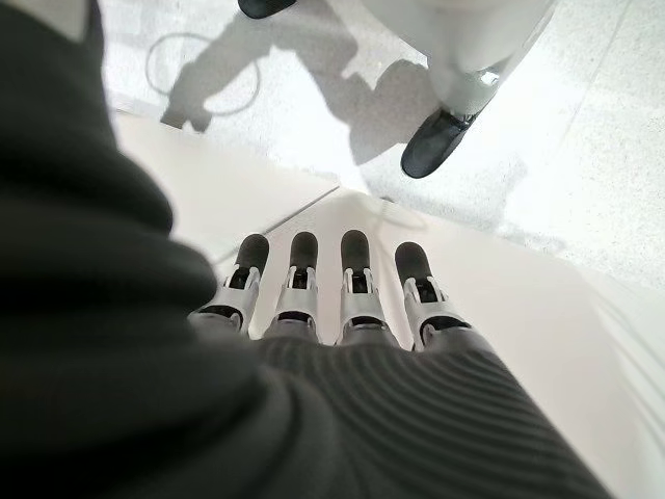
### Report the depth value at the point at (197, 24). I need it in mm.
518 mm

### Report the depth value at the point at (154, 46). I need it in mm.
549 mm

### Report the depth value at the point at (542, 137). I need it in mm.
464 mm

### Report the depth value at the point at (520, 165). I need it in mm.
483 mm

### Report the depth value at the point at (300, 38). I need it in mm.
489 mm

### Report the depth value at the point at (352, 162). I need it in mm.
534 mm

